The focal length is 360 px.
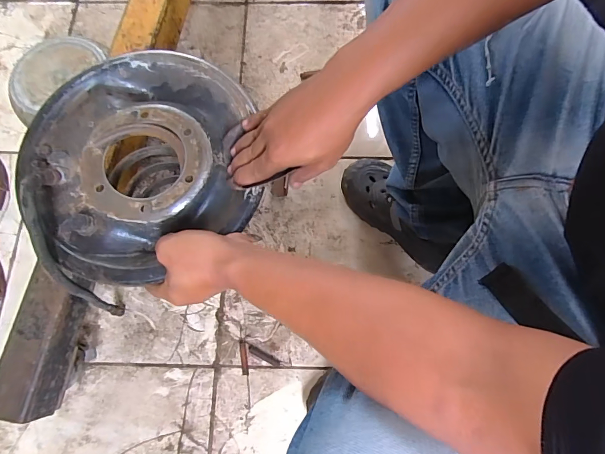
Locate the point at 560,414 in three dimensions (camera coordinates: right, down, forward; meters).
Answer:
(0.114, 0.083, 0.156)

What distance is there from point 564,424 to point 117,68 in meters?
0.504

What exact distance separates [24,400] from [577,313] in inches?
24.03

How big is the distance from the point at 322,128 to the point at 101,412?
60.3cm

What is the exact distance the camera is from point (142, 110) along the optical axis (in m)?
0.414

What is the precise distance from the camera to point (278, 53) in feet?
2.647

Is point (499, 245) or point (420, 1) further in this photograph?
point (499, 245)

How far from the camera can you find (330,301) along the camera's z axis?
0.253m

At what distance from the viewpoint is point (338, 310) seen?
246mm

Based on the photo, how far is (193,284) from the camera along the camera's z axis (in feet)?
1.090

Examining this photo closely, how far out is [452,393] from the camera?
19.1 cm

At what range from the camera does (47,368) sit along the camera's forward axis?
47.2 centimetres

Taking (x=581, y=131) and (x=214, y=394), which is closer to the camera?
(x=581, y=131)

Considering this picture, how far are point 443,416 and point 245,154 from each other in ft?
0.939

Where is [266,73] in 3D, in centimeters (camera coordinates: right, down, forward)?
(-7.9, -33.9, 79.0)

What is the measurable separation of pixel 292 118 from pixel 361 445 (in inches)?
9.61

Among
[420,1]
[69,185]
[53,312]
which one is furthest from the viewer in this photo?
[53,312]

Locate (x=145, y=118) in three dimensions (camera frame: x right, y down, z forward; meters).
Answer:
(-0.181, -0.124, 0.411)

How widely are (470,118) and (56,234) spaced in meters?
0.452

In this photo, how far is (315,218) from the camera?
689 mm

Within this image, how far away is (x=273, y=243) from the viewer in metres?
0.675

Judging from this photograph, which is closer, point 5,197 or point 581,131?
point 581,131

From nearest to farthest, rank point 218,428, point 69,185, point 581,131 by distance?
point 581,131 < point 69,185 < point 218,428
